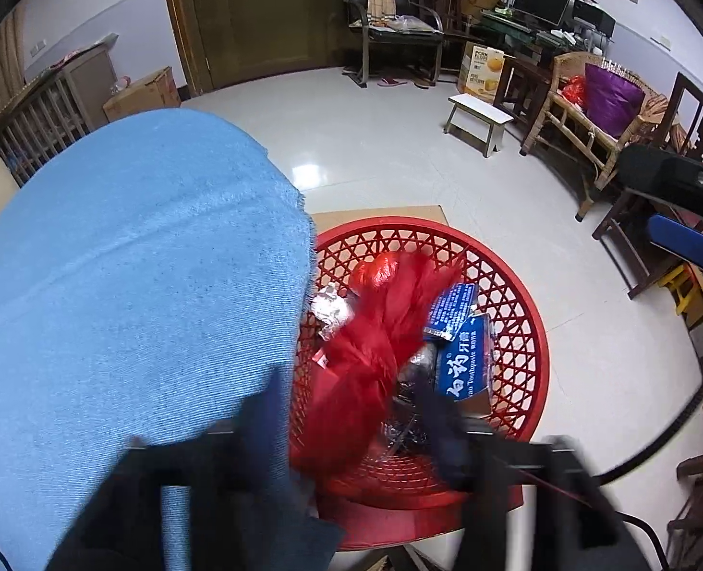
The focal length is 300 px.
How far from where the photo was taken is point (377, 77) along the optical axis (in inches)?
72.03

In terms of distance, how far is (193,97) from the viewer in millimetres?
1803

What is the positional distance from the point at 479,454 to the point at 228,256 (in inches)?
7.72

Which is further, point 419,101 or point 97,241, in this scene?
point 419,101

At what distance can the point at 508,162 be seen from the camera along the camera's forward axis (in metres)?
1.301

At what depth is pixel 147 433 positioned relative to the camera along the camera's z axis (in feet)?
0.438

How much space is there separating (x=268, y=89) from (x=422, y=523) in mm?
2376

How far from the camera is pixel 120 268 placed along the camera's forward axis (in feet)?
0.647

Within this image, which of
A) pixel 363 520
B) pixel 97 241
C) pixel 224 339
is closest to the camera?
pixel 224 339

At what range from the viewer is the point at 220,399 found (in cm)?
14.9

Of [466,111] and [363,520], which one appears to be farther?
[466,111]

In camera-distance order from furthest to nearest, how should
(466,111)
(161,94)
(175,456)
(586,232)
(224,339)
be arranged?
(161,94) > (466,111) > (586,232) > (224,339) > (175,456)

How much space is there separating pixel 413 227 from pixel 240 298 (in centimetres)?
17.8

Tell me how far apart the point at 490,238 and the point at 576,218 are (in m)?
0.602

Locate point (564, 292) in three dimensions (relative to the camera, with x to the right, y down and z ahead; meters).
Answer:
(0.798, 0.019, 0.896)

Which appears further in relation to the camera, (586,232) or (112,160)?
(586,232)

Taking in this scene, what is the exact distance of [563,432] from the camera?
0.639 m

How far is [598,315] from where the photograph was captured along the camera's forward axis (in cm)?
84.1

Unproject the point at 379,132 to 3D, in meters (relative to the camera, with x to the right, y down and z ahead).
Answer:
(0.149, -0.796, 1.384)

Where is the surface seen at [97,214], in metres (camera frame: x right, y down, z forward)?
(-0.290, -0.085, 0.238)

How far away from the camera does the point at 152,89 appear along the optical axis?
127.5 cm

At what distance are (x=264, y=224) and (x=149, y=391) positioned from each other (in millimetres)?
148

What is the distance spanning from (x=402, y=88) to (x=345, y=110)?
22.78 inches
